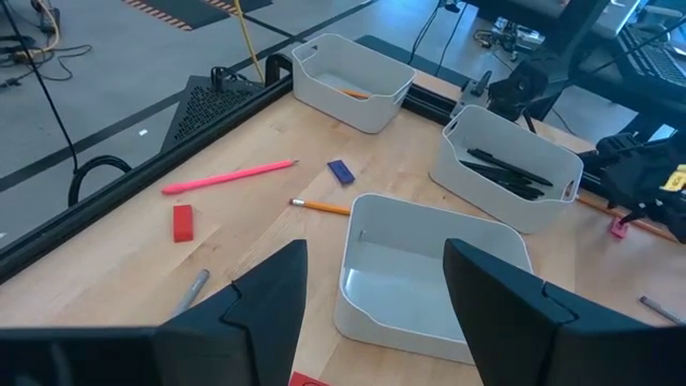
**Verify: pixel 279,31 has smaller depth from the camera than pixel 351,273. Yes or no?**
no

**How much distance separates the camera from pixel 609,125?**
around 102.2 in

**which one closer to camera, pixel 639,49 or pixel 197,168?**
pixel 197,168

**Given 0.6 in, is pixel 100,355 nearer the camera than that? Yes or no?**
no

**Q: distance between pixel 279,31 and pixel 197,168?**
around 107.6 in

**Range to pixel 237,311?**
around 2.5 in

